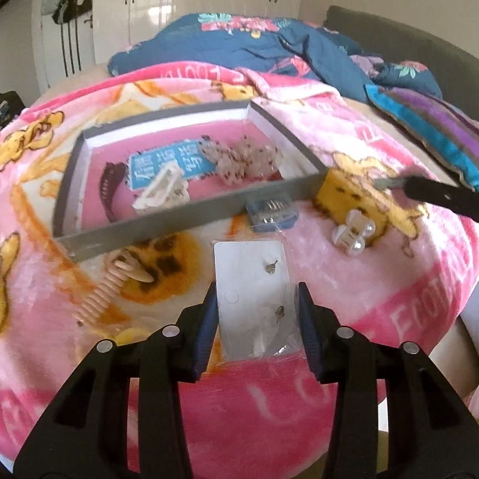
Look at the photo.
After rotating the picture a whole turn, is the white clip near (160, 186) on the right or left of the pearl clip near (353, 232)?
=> left
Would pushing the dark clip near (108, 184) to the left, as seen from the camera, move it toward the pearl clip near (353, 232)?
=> no
